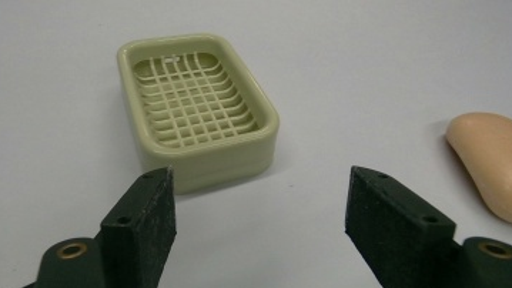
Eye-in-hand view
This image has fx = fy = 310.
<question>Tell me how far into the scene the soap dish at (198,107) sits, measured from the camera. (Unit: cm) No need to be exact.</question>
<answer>Around 21 cm.</answer>
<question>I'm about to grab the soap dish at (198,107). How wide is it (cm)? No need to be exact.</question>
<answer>I'd say 8 cm.</answer>
